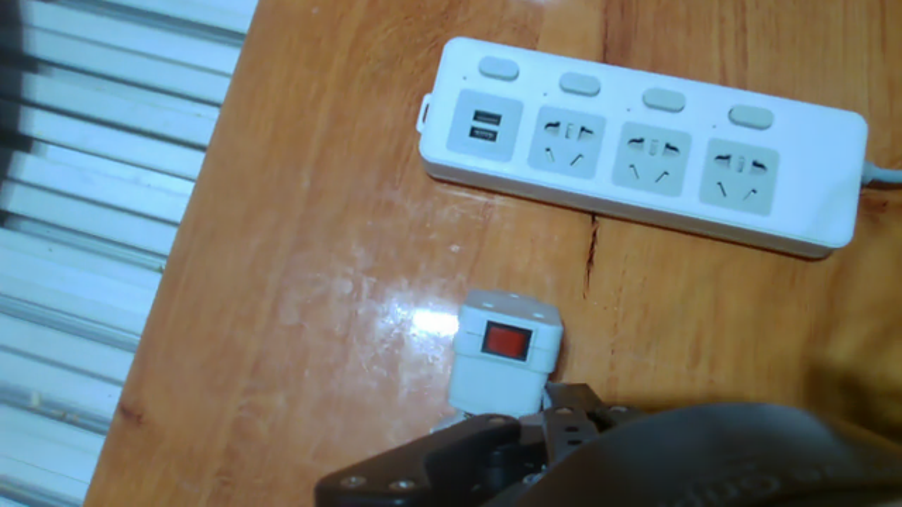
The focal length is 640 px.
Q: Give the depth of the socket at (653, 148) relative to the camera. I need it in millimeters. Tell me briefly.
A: Close to 315 millimeters.
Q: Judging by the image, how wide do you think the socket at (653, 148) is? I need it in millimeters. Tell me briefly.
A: About 33 millimeters, judging by the image.
